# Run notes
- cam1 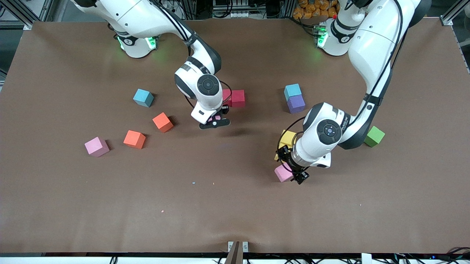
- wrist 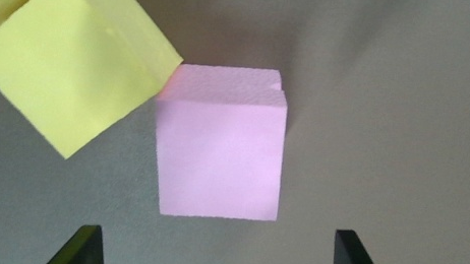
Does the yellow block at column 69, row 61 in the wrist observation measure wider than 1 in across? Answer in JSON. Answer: {"result": true}
